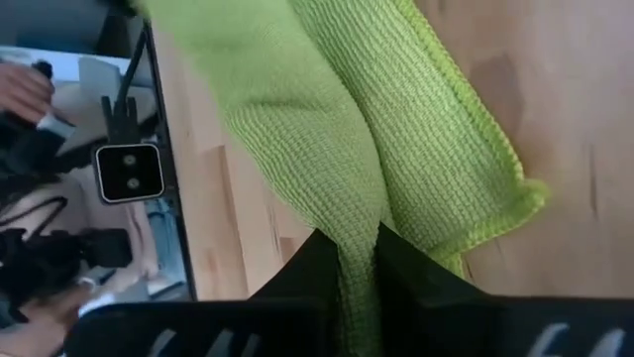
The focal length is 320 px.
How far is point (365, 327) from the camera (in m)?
0.085
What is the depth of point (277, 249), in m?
0.171
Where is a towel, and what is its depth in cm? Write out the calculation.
Position in the image: (358, 117)
Edge pixels: (264, 175), (454, 64)
Apparent span = sqrt((454 - 264)^2 + (175 - 64)^2) = 220 px
Actual span: about 6.6 cm
Distance from the camera = focal length * actual span / apparent span = 320 * 6.6 / 220 = 9.6 cm
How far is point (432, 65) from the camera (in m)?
0.093
